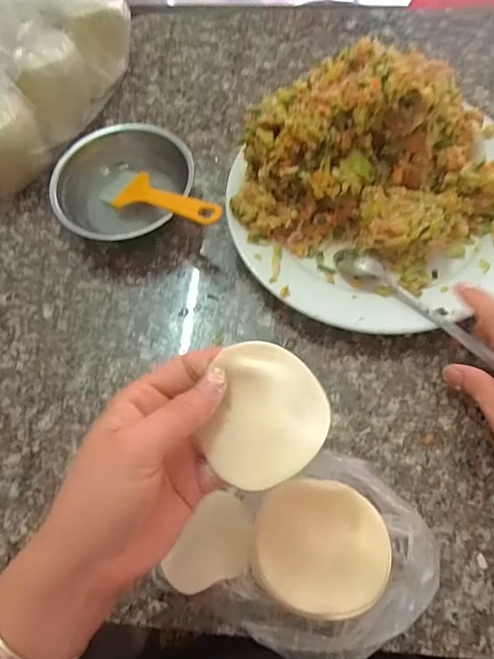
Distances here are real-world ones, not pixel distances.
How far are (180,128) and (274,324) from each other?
23.3cm

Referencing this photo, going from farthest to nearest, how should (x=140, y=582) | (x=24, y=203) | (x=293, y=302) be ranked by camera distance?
(x=24, y=203), (x=293, y=302), (x=140, y=582)

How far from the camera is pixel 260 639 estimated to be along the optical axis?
29.6cm

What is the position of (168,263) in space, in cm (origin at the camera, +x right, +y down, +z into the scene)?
(-6.8, -5.7, 42.3)

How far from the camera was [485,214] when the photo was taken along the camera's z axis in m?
0.389

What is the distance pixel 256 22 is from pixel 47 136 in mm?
267

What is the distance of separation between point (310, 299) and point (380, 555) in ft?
0.588

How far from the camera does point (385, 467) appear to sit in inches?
13.36

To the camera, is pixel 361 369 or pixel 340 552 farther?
pixel 361 369

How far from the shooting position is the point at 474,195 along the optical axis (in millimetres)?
386

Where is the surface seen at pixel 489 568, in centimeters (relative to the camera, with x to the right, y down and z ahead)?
(15.3, 15.0, 30.9)

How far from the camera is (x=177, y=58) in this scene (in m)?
0.529

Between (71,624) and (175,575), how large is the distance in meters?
0.098

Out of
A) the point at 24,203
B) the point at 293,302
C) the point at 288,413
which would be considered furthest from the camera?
the point at 24,203

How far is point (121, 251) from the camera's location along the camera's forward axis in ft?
1.418

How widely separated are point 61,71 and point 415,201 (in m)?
0.333

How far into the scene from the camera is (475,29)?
1.670 ft

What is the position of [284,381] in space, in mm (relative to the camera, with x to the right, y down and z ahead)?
(18, 25, 237)

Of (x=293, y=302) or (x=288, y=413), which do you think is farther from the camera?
(x=293, y=302)

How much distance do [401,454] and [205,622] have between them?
16.9 cm

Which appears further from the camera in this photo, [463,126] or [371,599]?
[463,126]

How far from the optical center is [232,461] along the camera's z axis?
0.780 ft

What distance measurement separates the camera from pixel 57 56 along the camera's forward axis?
439 mm
